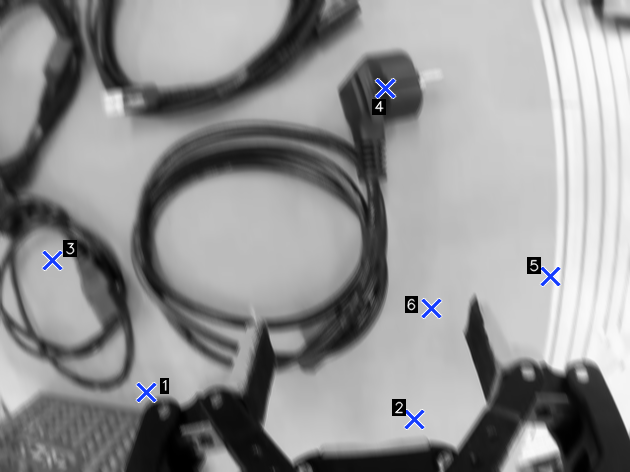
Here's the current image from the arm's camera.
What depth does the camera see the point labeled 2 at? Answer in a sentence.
The camera is 24.1 cm from the point labeled 2.
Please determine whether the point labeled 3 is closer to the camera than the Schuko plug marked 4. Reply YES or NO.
NO
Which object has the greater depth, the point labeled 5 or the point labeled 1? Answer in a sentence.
I'd go with the point labeled 1.
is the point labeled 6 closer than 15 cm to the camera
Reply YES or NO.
NO
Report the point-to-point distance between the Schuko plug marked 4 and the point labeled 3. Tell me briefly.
~27.5 cm
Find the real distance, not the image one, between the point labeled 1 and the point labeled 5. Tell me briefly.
~32.5 cm
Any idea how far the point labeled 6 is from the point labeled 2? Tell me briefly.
Just about 9.5 cm.
